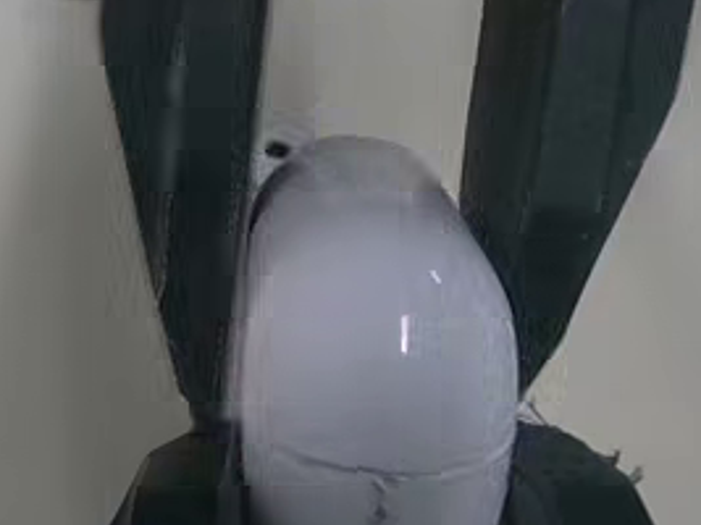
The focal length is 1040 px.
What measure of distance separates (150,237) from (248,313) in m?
0.013

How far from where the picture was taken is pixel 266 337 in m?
0.075

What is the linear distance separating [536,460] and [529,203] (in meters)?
0.023

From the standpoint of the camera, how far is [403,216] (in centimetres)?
8.0

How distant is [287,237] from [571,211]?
2.5cm

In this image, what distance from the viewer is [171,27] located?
0.086 meters

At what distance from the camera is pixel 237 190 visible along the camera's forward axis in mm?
87

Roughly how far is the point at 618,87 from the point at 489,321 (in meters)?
0.028

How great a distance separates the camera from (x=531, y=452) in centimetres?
7.7

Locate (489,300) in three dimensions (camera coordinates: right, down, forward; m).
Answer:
(0.010, 0.003, 0.076)

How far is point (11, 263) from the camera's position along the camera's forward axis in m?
0.218

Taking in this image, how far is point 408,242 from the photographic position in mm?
77

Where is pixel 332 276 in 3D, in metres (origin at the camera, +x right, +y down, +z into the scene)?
(-0.001, 0.001, 0.075)

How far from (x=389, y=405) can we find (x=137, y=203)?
0.099ft

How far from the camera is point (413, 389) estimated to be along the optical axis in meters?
0.071

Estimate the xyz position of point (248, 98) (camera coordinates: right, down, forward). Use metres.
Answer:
(-0.009, -0.014, 0.088)

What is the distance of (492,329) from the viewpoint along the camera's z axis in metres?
0.075
